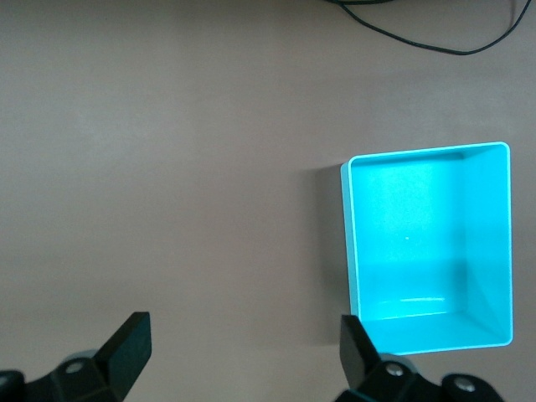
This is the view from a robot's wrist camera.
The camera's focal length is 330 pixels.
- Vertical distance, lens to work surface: 22.9 in.
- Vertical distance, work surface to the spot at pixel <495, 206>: 2.7 in.
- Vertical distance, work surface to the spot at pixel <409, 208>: 0.0 in.
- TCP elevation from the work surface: 16.8 in.
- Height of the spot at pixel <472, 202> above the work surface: 0.7 in.
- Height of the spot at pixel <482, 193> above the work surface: 1.7 in.
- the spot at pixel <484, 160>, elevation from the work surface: 2.0 in.
